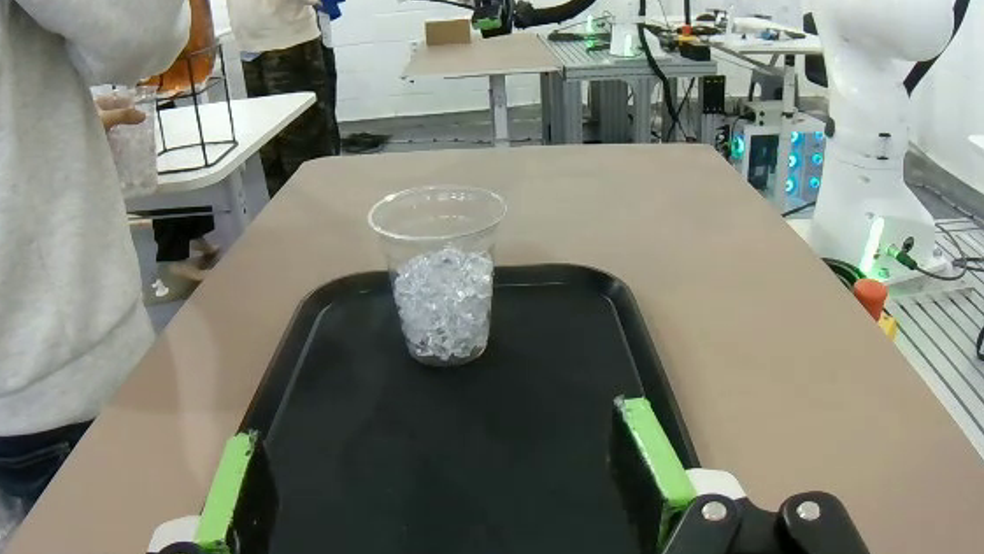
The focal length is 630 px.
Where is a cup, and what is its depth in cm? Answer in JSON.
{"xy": [451, 251], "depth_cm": 39.8}
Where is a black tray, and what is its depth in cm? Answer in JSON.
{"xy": [451, 500], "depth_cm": 32.8}
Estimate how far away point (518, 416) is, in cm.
38.6
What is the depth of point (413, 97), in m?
4.082
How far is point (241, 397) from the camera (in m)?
0.419
